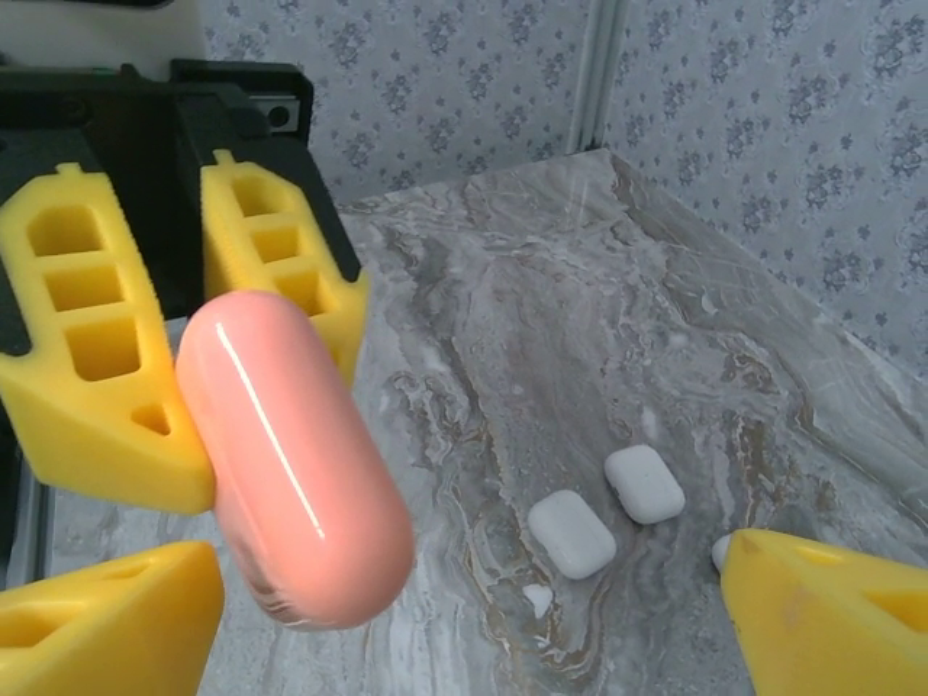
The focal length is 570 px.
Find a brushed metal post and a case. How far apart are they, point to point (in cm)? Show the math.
Brushed metal post: pixel (595, 73), depth ≈ 79.7 cm
Case: pixel (290, 457), depth ≈ 7.8 cm
Offset across the image ≈ 45.3 cm
Depth offset = 79.7 - 7.8 = 71.9 cm
Total distance = √(offset across the image² + depth offset²) = √(45.3² + 71.9²) = 85.0 cm
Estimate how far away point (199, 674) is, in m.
0.089
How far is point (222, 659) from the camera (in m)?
0.341
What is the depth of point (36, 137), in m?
0.102
